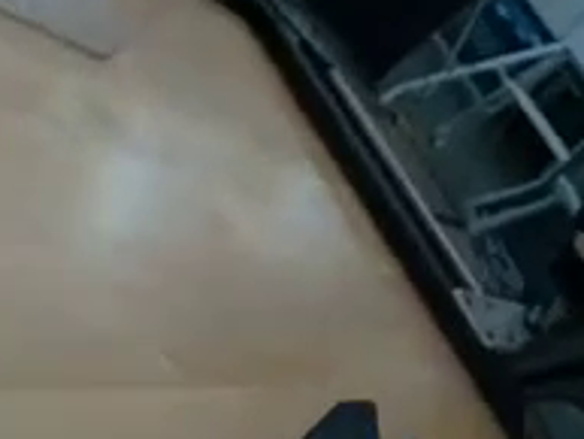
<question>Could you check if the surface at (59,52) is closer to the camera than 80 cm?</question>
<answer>yes</answer>
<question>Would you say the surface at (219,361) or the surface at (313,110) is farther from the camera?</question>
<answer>surface at (313,110)</answer>
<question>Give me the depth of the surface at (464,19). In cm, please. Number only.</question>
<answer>531.1</answer>
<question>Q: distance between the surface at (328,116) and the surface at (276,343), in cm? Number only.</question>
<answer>32.9</answer>
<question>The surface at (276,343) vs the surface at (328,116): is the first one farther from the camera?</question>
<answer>no</answer>
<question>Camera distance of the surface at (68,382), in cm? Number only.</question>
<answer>32.2</answer>
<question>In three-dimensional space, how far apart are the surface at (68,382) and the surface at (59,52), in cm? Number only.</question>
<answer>21.2</answer>
